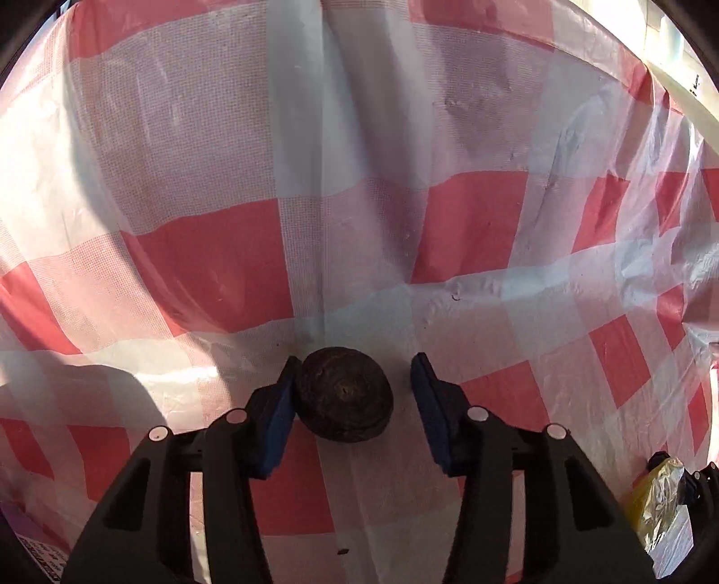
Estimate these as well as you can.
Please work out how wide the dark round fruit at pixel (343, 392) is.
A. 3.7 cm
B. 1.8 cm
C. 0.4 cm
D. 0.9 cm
A

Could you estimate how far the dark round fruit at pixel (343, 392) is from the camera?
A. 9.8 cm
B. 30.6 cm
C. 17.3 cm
A

